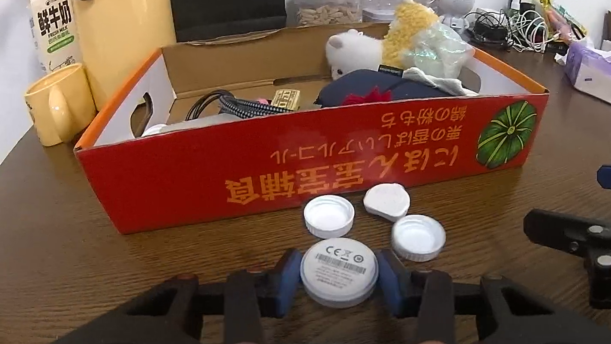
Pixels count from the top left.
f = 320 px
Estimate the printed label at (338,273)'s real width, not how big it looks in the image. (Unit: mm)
24 millimetres
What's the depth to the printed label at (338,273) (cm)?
14.7 centimetres
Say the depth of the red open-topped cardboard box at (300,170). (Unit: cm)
18.6 centimetres
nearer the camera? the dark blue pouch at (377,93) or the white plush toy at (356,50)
the dark blue pouch
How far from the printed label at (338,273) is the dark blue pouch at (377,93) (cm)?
13.0 centimetres
